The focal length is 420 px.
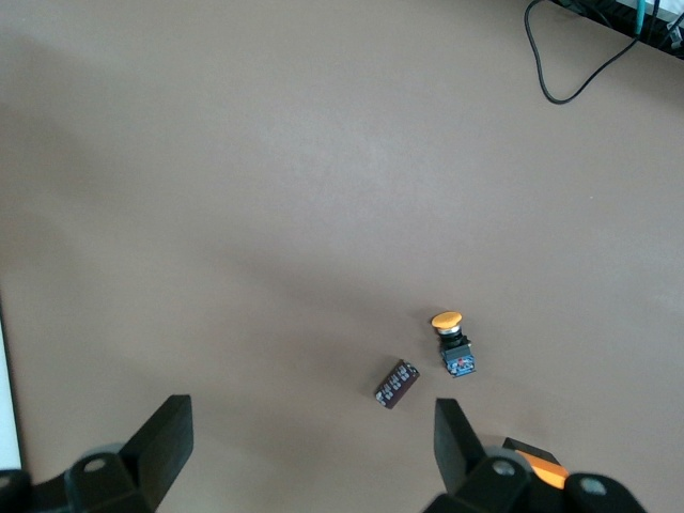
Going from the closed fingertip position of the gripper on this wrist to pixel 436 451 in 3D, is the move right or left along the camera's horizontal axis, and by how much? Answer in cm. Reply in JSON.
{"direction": "right", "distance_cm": 4.3}

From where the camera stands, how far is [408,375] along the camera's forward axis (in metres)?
0.539

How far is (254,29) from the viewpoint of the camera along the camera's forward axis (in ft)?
1.713

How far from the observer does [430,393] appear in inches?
22.36

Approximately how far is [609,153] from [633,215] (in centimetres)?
8.7

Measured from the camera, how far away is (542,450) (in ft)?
1.873

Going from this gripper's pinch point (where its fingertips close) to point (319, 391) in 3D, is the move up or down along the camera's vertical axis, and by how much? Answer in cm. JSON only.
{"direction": "down", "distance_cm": 12.5}

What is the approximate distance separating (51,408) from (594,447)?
2.514 ft

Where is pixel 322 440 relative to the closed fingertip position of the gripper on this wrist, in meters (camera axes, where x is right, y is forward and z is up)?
(-0.021, 0.414, -0.197)

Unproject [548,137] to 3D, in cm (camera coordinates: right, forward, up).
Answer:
(26.3, 52.9, 15.6)

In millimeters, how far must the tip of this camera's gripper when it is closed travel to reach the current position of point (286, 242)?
400

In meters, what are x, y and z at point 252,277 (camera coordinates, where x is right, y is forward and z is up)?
(-0.123, 0.556, -0.026)

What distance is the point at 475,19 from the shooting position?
51.6cm

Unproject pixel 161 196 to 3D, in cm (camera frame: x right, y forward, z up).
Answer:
(-24.2, 54.7, 8.2)

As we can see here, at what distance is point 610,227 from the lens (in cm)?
53.9

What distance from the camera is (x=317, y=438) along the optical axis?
57.8cm

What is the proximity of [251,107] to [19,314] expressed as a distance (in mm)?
430

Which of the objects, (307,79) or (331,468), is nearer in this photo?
(307,79)

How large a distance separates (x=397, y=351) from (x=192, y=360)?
0.281 m

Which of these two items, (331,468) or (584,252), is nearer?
(584,252)

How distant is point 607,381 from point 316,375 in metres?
0.398

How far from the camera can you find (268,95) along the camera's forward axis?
530mm

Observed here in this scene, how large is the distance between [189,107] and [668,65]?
610 millimetres

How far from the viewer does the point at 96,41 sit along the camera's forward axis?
1.730 feet

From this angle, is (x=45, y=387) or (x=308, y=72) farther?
(x=45, y=387)
